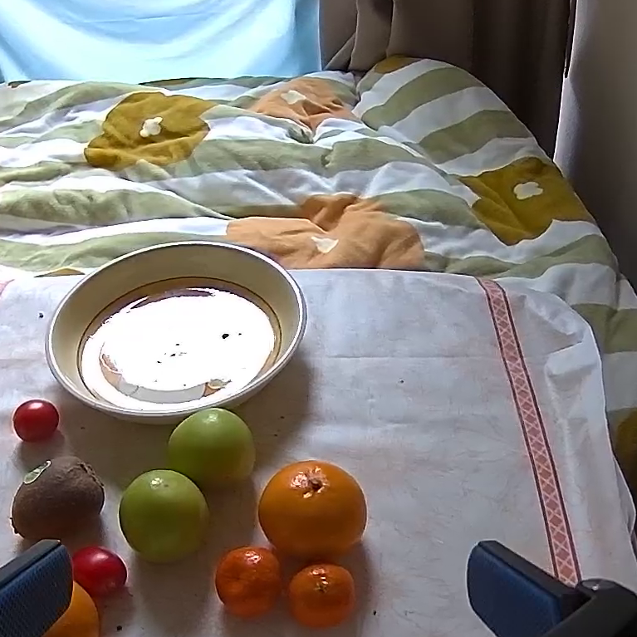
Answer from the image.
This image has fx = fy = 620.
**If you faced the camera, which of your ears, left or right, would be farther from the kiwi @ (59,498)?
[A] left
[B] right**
A

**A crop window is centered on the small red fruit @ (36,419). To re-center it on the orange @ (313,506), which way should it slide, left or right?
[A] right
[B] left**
A

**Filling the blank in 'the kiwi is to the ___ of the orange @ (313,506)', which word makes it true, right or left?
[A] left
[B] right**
A

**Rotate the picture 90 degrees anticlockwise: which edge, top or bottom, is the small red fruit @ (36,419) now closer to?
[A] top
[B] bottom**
B

